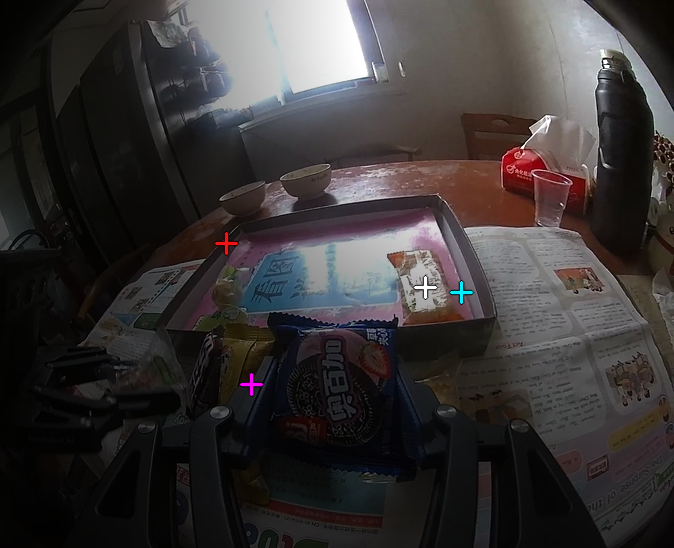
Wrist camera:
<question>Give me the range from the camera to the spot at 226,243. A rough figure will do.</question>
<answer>Around 35 centimeters.</answer>
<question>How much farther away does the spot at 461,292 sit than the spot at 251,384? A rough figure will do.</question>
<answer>Around 11 centimeters.</answer>
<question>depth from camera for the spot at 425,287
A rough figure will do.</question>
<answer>Around 18 centimeters.</answer>
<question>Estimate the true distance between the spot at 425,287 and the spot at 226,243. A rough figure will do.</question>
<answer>Around 29 centimeters.</answer>
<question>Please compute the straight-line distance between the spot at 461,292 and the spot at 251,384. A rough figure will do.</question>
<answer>Around 18 centimeters.</answer>
